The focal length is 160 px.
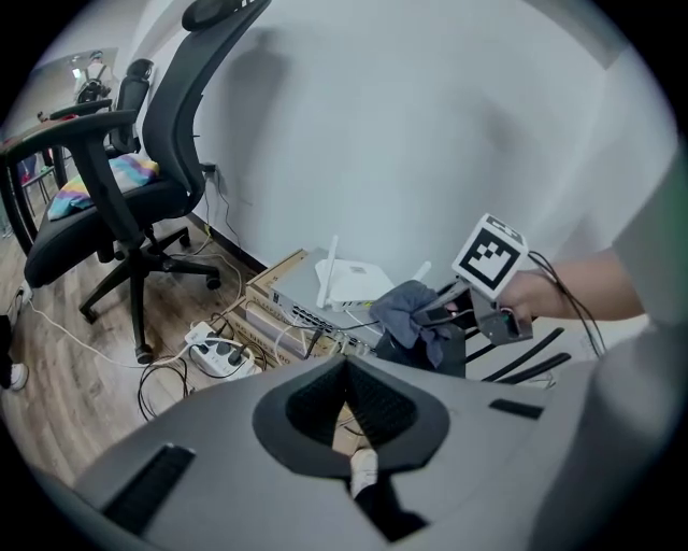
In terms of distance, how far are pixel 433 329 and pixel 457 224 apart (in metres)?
0.279

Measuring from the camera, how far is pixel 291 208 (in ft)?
1.628

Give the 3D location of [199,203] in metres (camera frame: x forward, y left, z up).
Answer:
(0.666, 0.789, 0.388)

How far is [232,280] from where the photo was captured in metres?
0.660

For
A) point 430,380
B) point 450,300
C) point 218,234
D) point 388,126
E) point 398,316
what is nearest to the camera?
point 430,380

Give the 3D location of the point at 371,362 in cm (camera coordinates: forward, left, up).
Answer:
(9.4, -1.7, -5.5)

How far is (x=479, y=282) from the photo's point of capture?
0.151m

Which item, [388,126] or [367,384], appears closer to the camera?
[367,384]

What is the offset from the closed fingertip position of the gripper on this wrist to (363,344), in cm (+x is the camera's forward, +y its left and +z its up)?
(17.3, -2.8, -7.5)

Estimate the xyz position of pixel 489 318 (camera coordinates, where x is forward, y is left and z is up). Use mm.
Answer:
(155, -177, -53)

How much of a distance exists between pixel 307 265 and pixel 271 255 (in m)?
0.353

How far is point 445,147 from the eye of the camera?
273mm

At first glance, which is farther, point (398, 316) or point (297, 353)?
point (297, 353)

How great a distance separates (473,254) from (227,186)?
82.5 centimetres

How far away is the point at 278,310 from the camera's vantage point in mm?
313

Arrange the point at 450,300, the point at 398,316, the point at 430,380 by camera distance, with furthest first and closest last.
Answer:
the point at 398,316, the point at 450,300, the point at 430,380

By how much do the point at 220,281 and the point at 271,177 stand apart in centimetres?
50.6

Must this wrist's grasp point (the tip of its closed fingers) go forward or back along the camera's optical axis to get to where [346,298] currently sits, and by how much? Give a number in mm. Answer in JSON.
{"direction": "forward", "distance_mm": 177}

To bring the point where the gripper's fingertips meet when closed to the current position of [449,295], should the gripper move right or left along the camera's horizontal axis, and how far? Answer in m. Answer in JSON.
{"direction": "right", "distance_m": 0.138}

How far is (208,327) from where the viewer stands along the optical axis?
1.199ft

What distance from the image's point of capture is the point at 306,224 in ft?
1.665

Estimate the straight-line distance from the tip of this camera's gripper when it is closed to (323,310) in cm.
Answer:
18.6

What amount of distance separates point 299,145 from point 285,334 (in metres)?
0.503

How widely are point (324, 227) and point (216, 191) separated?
58.0cm

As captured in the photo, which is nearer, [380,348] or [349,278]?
[380,348]

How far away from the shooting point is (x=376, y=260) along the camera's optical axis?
48.7 centimetres

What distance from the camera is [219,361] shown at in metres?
0.328
